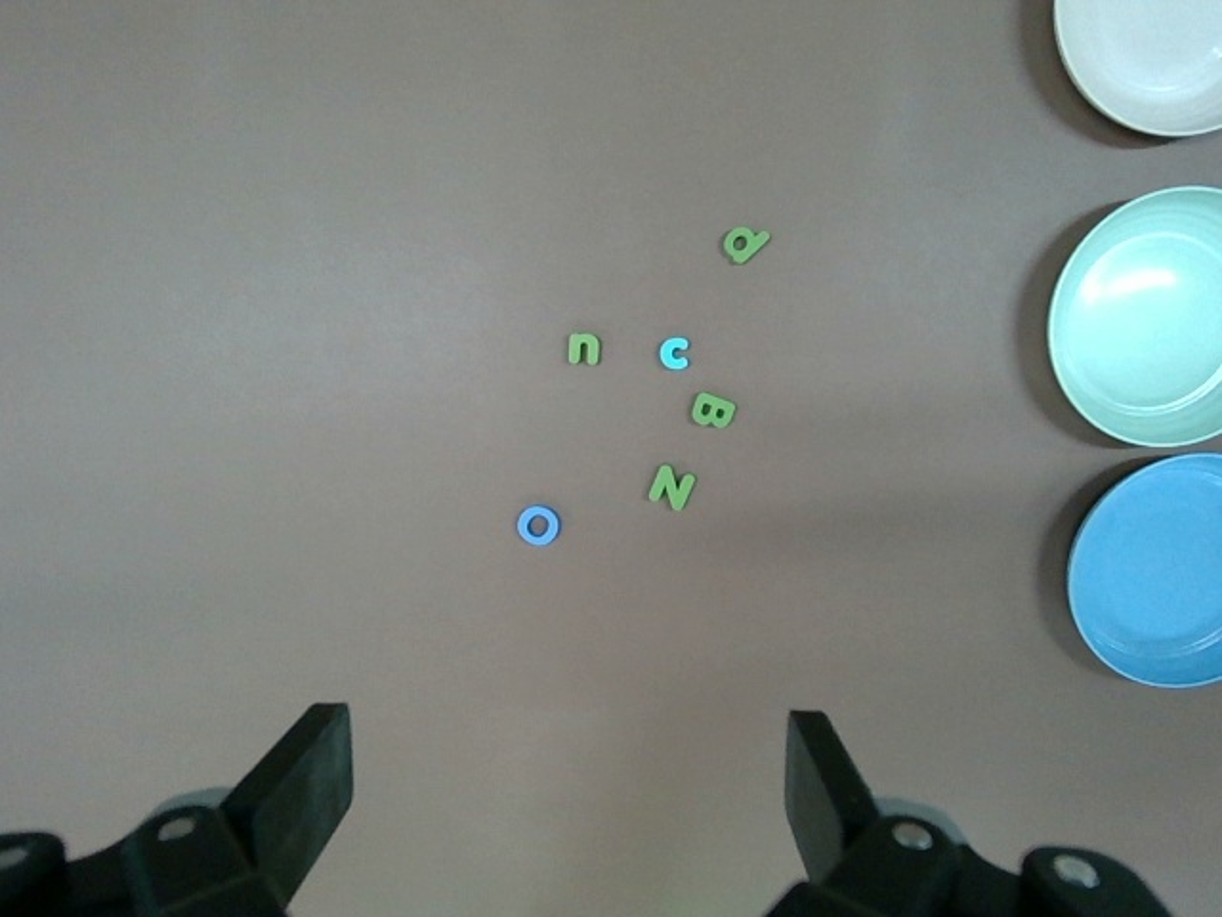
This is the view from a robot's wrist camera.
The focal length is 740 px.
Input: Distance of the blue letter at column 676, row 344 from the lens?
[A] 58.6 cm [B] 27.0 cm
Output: A
